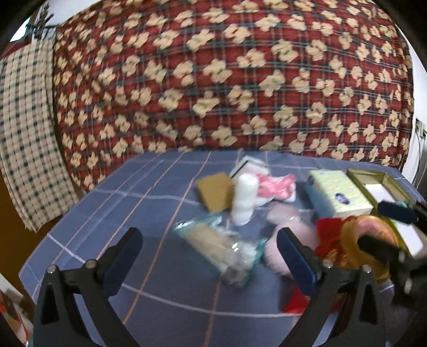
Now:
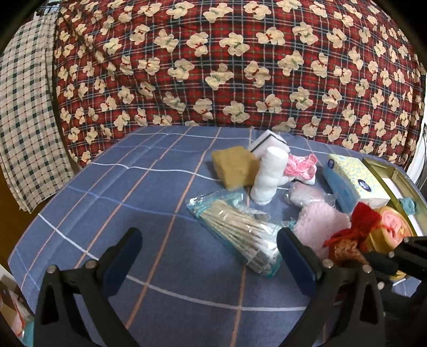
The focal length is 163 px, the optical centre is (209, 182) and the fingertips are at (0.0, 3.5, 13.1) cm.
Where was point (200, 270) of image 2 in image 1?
[182, 281]
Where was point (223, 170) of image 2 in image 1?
[205, 196]
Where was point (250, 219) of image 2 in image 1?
[224, 238]
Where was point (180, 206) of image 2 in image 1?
[169, 228]
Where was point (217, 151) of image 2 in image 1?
[201, 179]
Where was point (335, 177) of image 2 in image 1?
[315, 192]
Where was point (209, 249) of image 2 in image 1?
[190, 264]
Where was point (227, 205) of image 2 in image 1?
[206, 228]
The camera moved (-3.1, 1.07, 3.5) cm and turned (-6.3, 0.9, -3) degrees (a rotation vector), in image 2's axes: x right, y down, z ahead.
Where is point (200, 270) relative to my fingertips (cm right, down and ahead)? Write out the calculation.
Match in image 1: (182, 281)
Lens distortion: too large to triangulate
Depth ≈ 14.3 cm
Right of the camera ≈ -0.8 cm
Down from the camera ≈ 8.6 cm
From the fingertips = (right, down, depth) − fingertips = (-0.8, 8.6, 14.3) − (0.0, 3.5, 13.1) = (-0.8, 5.1, 1.2) cm
Between the fingers? no
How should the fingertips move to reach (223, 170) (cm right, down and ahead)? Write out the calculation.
Match in image 1: (205, 196)
Lens distortion: small
Without the rotation = (205, 196) rotated by (6.3, -0.9, 3) degrees = (202, 178)
Shift in x = 202 − 223 = -21 px
Pixels from centre = 202 − 209 = -7 px
Depth = (focal length × move right − pixels from centre × move ahead) ÷ shift = (163 × (-3.1) − (-7) × 3.5) ÷ (-21) = (-505.3 − (-24.5)) ÷ (-21) = -480.8 ÷ (-21) = 22.9 cm
Right of the camera = (x − centre x) × depth ÷ focal length = (223 − 209) × 22.9 ÷ 163 = 2.0 cm
Down from the camera = (y − centre y) × depth ÷ focal length = (170 − 182) × 22.9 ÷ 163 = -1.7 cm
From the fingertips = (right, down, depth) − fingertips = (2.0, -1.7, 22.9) − (0.0, 3.5, 13.1) = (2.0, -5.2, 9.8) cm
Between the fingers? no
